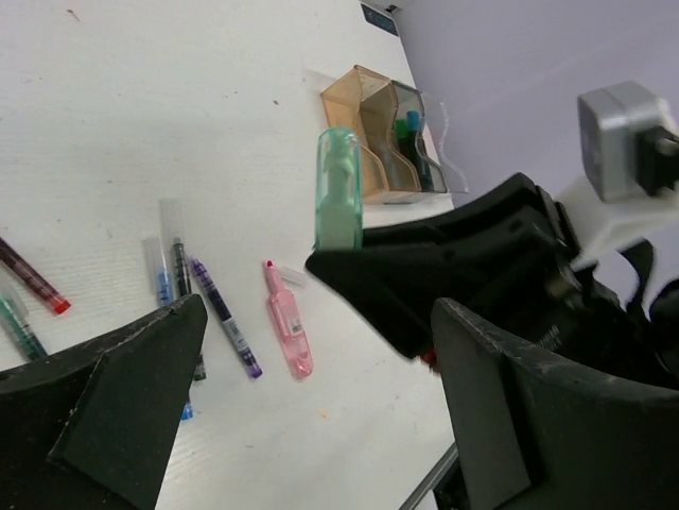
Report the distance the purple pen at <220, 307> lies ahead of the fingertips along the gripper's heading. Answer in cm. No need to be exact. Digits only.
11
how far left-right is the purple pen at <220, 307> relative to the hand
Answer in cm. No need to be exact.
left 9
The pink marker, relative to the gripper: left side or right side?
left
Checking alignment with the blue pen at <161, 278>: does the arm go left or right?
left
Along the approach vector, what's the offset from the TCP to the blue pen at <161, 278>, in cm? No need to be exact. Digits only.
11
